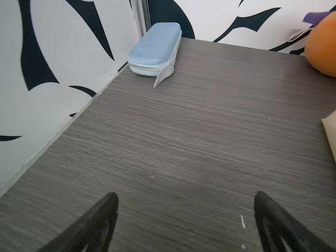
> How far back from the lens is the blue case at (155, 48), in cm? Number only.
26.4
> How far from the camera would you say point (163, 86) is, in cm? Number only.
25.6
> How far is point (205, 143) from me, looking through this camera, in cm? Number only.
18.0
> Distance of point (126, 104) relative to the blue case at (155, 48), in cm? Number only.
11.7
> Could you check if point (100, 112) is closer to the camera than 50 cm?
yes
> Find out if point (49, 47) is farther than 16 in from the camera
no
